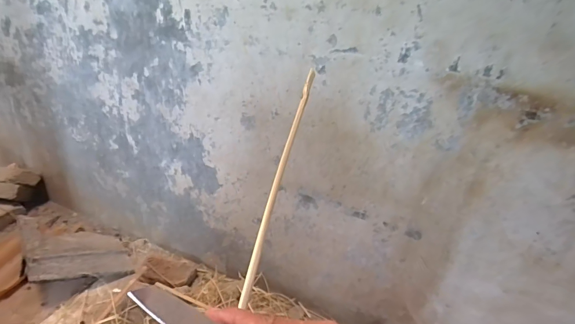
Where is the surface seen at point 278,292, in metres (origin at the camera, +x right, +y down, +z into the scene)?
(-0.029, 0.417, 1.068)

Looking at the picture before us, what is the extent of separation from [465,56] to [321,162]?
385 mm

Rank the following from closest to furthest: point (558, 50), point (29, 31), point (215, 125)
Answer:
point (558, 50) < point (215, 125) < point (29, 31)

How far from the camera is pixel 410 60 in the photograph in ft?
2.244

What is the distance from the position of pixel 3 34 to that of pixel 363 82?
1.251 metres

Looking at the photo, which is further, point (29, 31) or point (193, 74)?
point (29, 31)

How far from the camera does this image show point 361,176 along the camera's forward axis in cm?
81.8

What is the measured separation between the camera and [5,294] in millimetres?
1001

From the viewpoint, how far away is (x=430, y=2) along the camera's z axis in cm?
63.5

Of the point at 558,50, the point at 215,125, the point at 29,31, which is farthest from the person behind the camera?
the point at 29,31

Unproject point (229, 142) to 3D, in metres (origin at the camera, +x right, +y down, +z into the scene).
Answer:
(-0.163, -0.054, 0.939)

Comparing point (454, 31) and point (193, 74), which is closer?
point (454, 31)

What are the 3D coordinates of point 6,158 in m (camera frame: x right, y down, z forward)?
(-1.200, -0.014, 1.430)

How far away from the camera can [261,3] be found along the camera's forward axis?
0.766 metres

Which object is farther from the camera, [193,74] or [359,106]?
[193,74]

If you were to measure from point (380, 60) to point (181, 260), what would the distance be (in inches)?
34.76

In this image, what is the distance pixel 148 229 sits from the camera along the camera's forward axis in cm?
123.5

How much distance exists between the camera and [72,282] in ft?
3.454

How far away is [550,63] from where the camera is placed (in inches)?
23.71

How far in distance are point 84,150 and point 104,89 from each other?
285 mm

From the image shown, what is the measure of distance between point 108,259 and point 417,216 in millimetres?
991

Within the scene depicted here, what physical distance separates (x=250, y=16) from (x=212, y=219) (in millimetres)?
608

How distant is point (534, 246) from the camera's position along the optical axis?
71.0 centimetres
